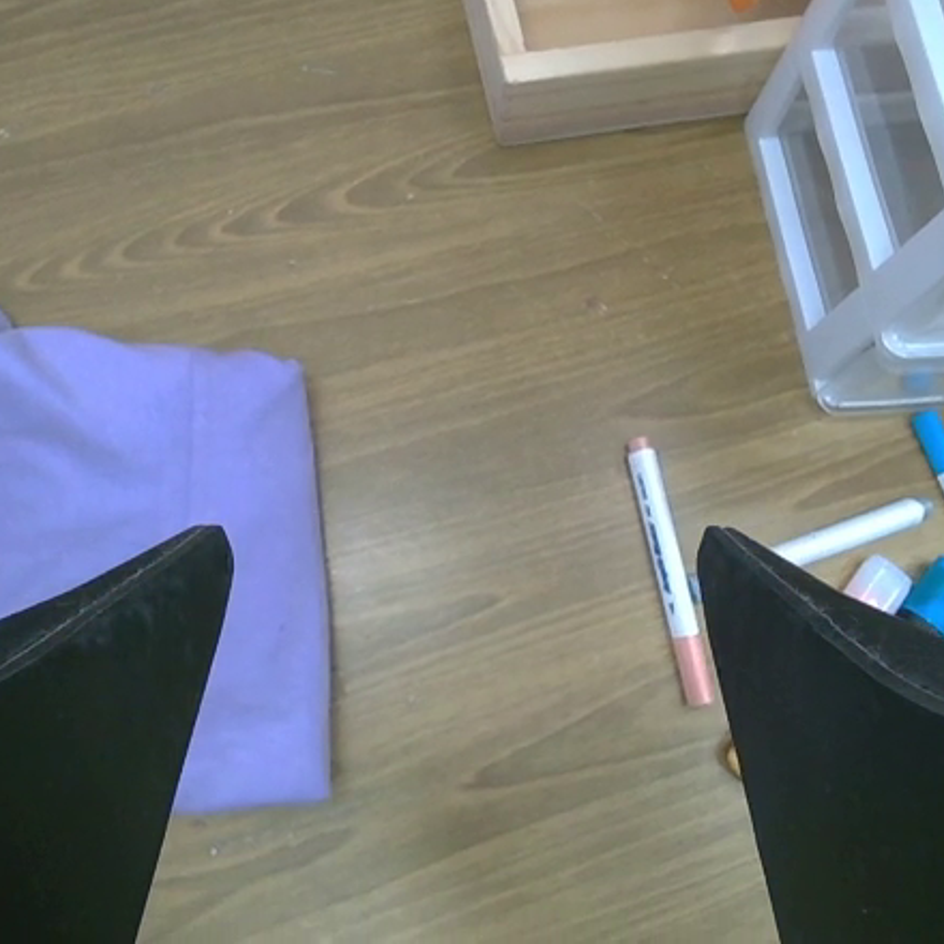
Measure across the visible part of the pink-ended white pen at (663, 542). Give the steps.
Real size ≈ 12.2 cm
Edges: (638, 438), (703, 704)
Size in pixels = √((703 - 638)² + (704 - 438)²) = 274 px
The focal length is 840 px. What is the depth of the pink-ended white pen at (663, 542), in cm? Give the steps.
Distance from the camera = focal length · real size / size in pixels = 840 · 12.2 / 274 = 37.4 cm
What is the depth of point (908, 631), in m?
0.10
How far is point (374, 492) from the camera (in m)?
0.39
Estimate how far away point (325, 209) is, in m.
0.42
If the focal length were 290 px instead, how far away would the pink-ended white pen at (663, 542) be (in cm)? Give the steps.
Distance from the camera = focal length · real size / size in pixels = 290 · 12.2 / 274 = 12.9 cm
